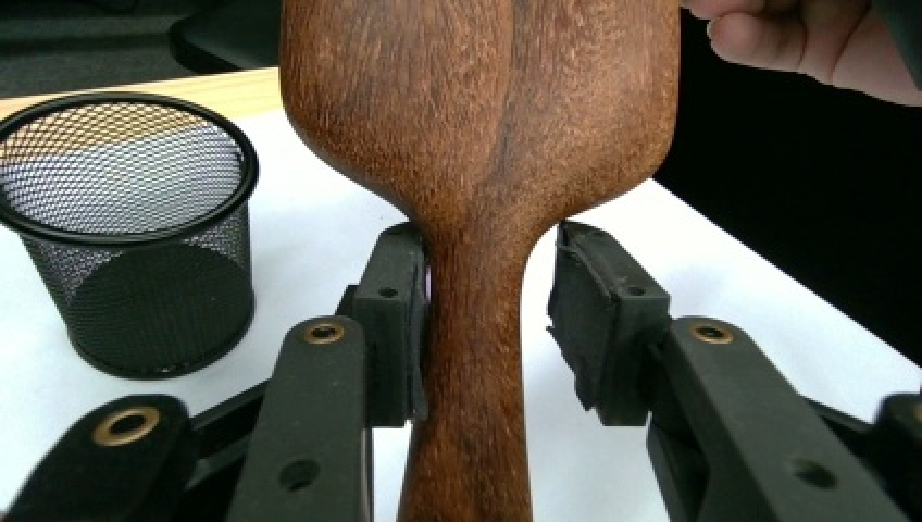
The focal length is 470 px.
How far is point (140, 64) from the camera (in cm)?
142.5
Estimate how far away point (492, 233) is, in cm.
8.4
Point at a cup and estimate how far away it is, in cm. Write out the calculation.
Pixel: (129, 168)
Endpoints: (129, 94), (129, 377)
Apparent size = 377 − 94 = 283 px
True size ≈ 12.6 cm
Depth = focal length × true size / apparent size = 470 × 12.6 / 283 = 20.9 cm
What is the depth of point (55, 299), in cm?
18.7
